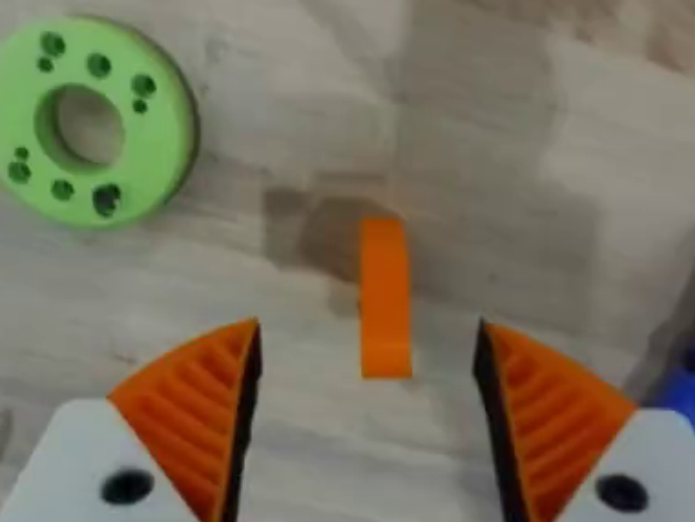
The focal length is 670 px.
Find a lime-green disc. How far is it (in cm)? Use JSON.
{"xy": [72, 52], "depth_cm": 26.4}
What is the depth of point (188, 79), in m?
0.29
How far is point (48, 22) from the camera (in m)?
0.26
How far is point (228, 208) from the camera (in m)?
0.32
